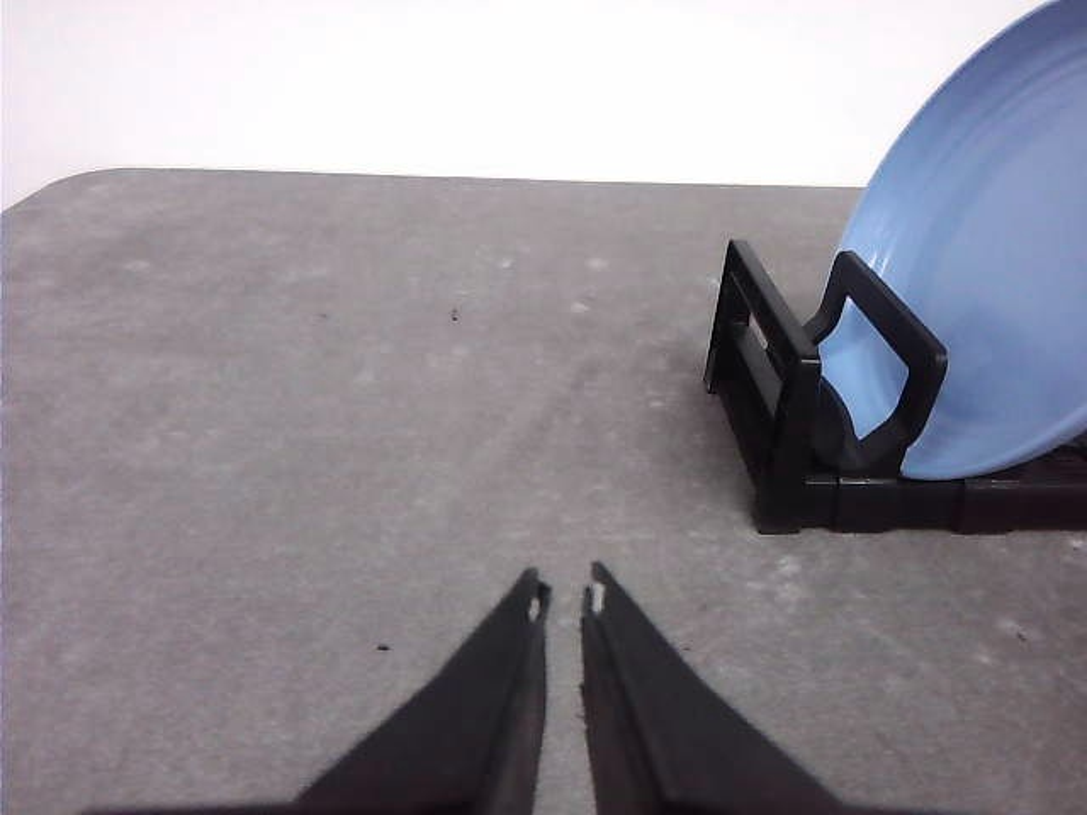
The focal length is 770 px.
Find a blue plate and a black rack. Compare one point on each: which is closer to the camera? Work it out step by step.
Blue plate: pixel (968, 219), depth ≈ 35.5 cm
Black rack: pixel (821, 476), depth ≈ 30.9 cm
Compare the depths: 30.9 < 35.5
Closer: black rack
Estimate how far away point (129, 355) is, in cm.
40.9
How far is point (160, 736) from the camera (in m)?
0.224
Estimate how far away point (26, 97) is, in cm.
66.0
